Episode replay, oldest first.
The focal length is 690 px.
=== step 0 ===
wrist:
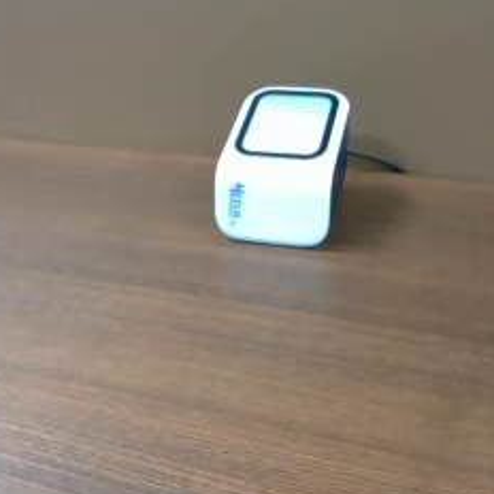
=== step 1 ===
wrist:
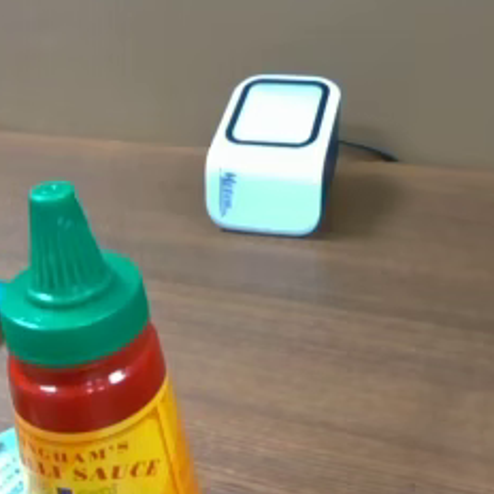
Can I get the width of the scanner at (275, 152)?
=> 3.7in.
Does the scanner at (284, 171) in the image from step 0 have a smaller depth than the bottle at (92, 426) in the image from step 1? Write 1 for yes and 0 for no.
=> 0
